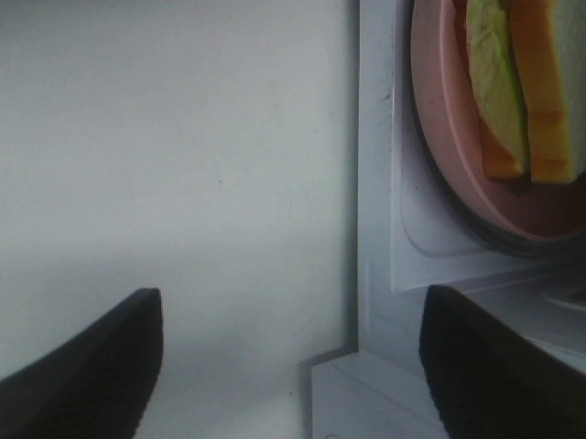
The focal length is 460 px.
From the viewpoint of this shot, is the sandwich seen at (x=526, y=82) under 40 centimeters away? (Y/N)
Y
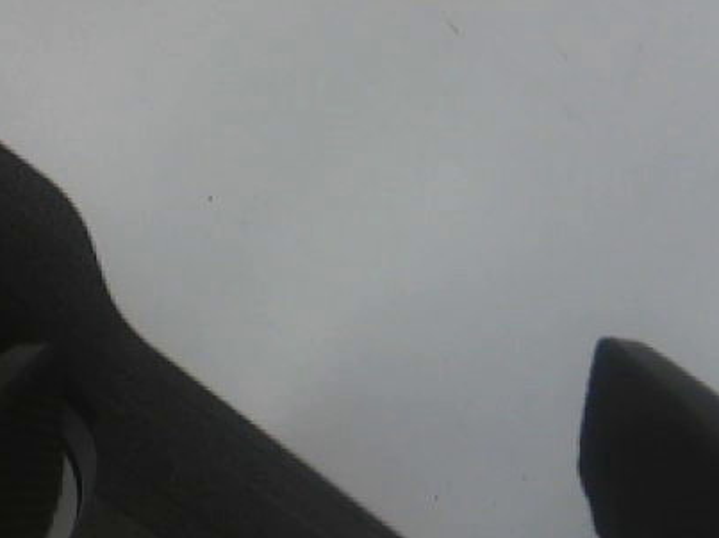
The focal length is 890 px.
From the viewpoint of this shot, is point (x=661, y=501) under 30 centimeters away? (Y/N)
Y
